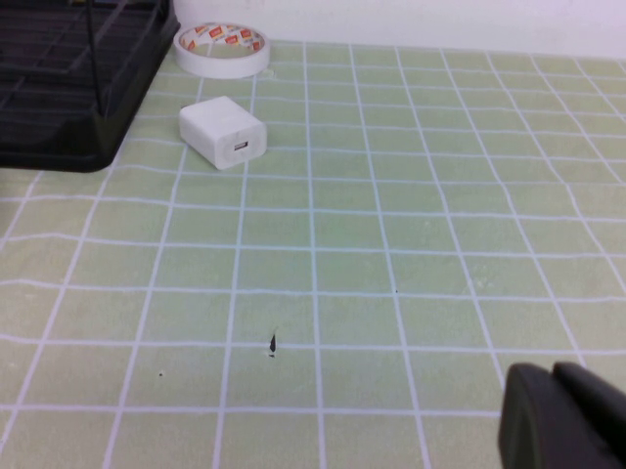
- distance camera the white charger @ 223,132
- Around 44.2 cm.
- distance camera point 120,109
- Around 47.1 cm.
- distance camera point 55,224
- Around 39.1 cm.
- distance camera point 523,103
- Around 57.4 cm.
- distance camera point 267,130
- Around 50.6 cm.
- distance camera point 367,66
- Around 61.7 cm.
